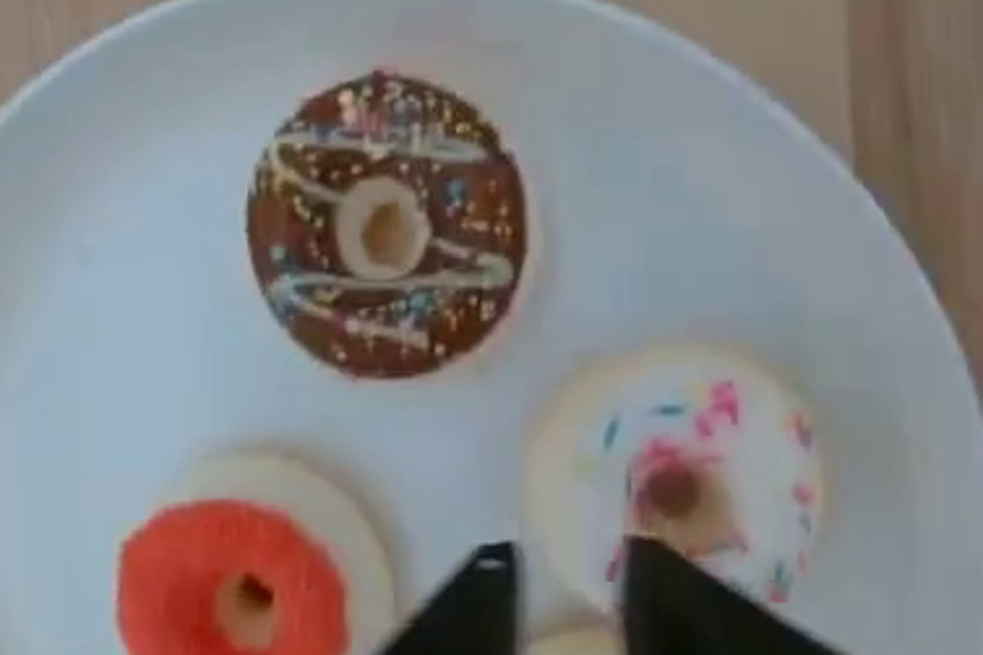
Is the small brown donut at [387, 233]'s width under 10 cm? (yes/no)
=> Yes.
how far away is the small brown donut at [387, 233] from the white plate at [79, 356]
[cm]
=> 6.3 cm.
